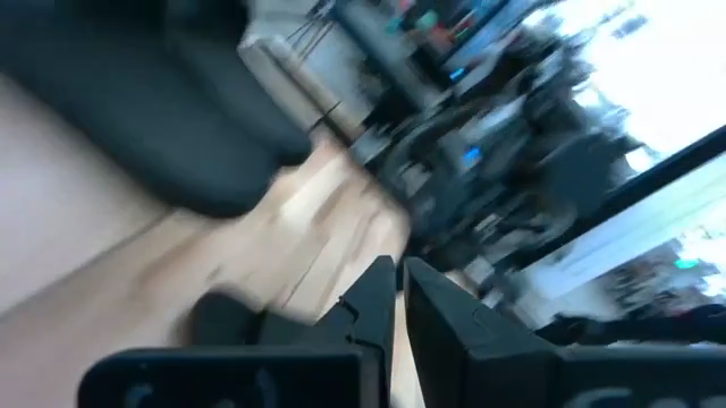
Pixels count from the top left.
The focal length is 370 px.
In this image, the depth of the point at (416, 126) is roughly 29.5 in.
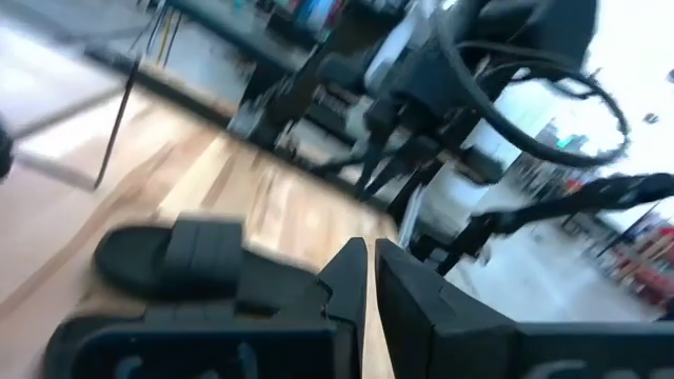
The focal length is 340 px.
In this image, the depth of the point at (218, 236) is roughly 14.2 in.
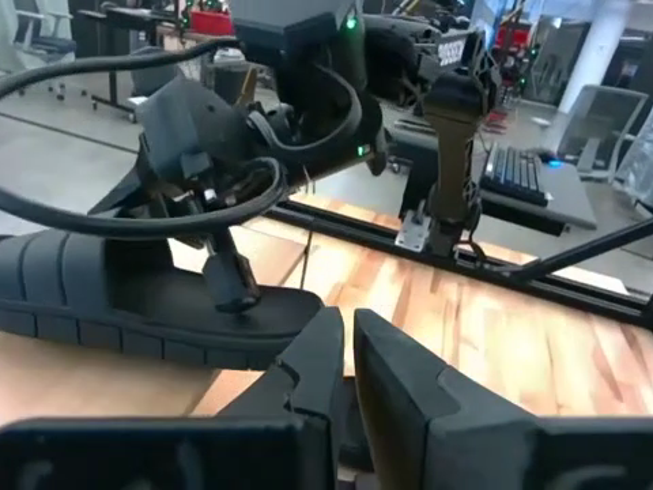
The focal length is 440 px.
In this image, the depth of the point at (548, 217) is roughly 39.1 in.
